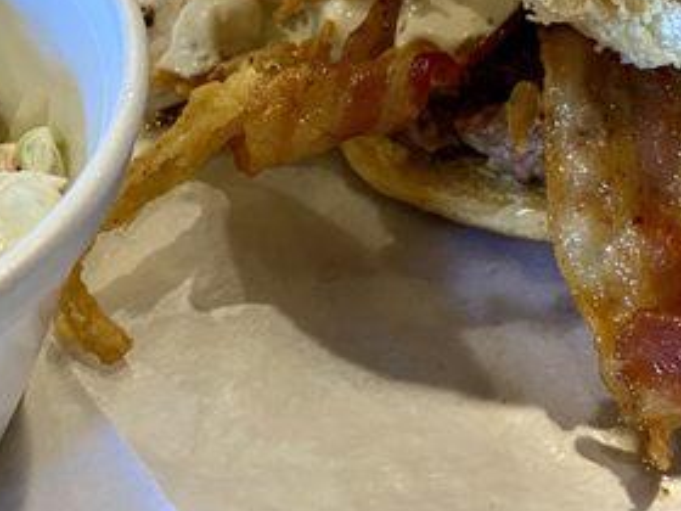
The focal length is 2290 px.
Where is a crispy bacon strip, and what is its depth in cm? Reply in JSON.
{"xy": [660, 227], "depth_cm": 41.4}
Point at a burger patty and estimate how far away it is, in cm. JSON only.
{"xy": [526, 154], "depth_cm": 43.6}
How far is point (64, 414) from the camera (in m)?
0.403
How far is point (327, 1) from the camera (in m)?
0.455
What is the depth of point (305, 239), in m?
0.448
